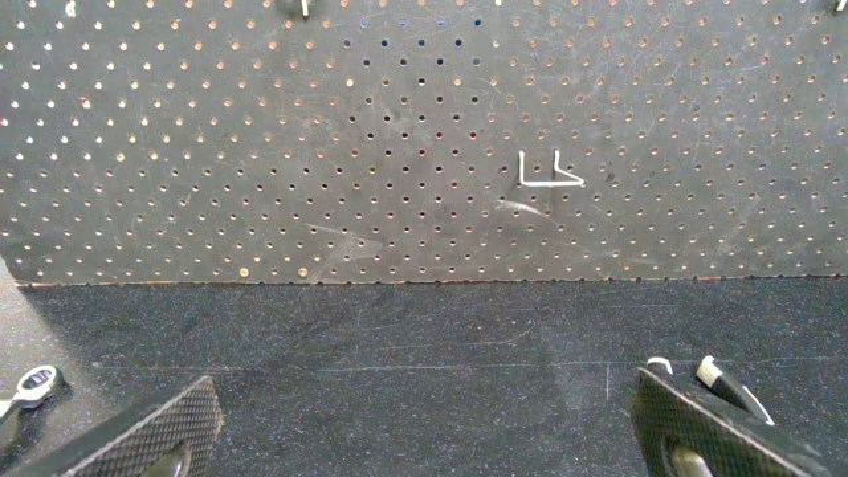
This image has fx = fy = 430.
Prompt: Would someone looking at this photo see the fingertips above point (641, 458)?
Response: yes

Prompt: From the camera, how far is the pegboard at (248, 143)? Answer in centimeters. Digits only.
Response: 32.9

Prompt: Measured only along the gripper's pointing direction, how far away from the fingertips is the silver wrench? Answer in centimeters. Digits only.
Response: 12.7

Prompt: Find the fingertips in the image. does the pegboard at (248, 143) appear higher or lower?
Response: higher

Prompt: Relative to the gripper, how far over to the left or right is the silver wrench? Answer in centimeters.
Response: left 26.3

